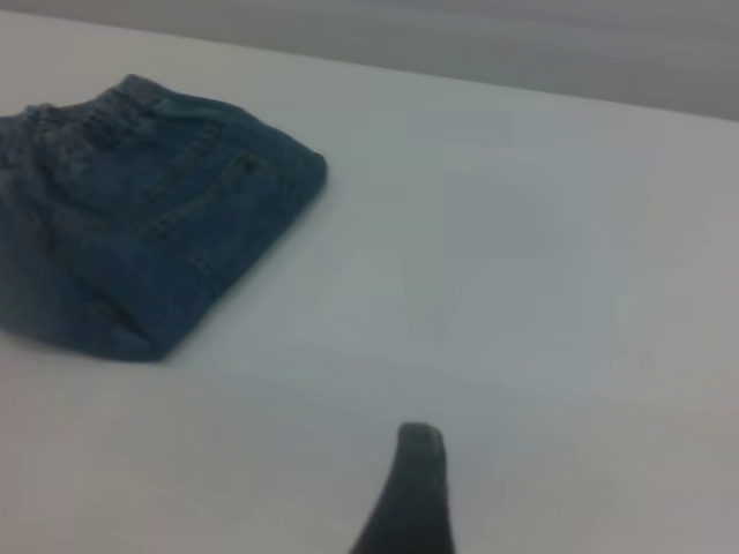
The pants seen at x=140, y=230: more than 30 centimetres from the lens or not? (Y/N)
Y.
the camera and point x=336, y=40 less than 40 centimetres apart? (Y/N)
N.
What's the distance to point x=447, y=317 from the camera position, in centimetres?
Approx. 54.1 centimetres.
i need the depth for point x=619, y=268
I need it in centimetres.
Approx. 57.5 centimetres.
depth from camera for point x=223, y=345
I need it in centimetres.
Approx. 52.2 centimetres.
